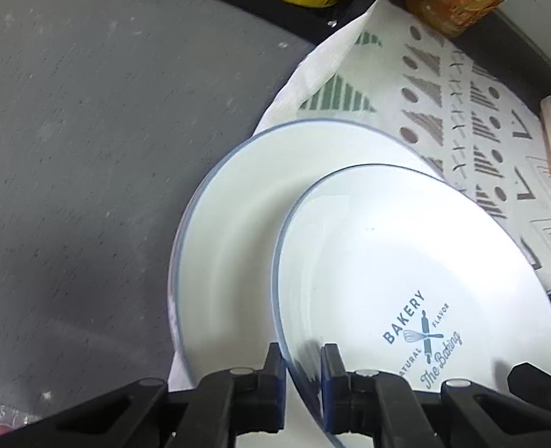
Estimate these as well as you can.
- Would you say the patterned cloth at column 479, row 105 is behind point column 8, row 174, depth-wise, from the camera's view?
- Yes
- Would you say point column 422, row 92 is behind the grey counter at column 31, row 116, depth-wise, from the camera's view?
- Yes
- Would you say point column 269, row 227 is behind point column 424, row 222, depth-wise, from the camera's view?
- No
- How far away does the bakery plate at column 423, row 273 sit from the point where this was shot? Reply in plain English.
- Somewhere near 21.6 centimeters.
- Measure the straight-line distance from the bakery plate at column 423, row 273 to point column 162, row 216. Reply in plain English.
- Close to 14.4 centimeters.
